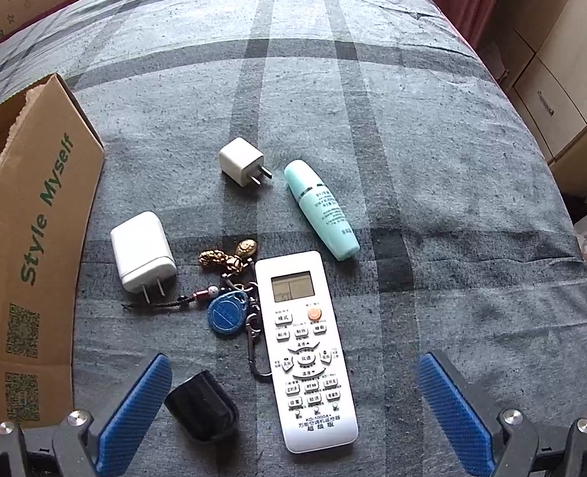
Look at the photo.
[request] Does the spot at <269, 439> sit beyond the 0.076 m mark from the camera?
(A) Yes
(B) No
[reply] A
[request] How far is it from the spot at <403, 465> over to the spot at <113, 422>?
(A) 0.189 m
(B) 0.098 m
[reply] A
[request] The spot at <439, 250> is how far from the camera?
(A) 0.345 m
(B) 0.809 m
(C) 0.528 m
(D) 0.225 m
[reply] D
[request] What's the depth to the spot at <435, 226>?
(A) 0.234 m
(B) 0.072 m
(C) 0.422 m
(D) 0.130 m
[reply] A
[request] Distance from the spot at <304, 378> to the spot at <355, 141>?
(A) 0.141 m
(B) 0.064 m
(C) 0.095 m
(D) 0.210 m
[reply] D
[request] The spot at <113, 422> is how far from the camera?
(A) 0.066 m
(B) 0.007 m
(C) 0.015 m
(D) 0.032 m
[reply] A
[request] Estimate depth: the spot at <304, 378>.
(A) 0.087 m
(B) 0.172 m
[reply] B
